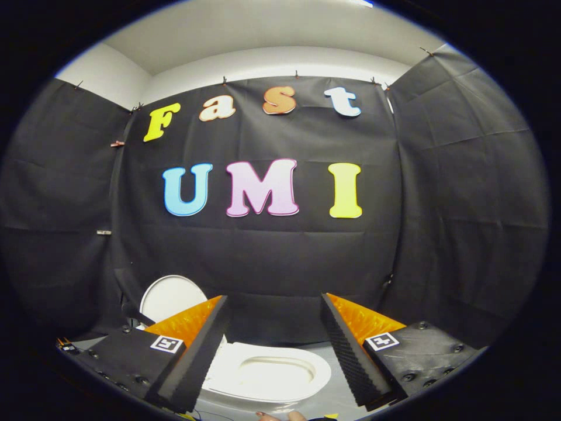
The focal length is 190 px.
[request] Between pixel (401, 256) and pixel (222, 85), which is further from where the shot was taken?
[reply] Pixel (222, 85)
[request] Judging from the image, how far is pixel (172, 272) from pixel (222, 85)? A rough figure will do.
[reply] About 59 inches
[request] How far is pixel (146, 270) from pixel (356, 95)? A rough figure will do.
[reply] About 75 inches
